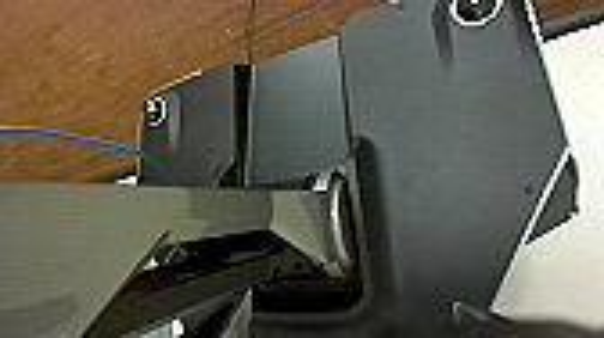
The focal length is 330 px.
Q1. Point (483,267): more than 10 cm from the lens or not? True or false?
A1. true

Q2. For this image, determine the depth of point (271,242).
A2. around 29.3 cm

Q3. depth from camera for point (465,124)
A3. around 37.9 cm

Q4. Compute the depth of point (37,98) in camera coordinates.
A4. around 101.5 cm

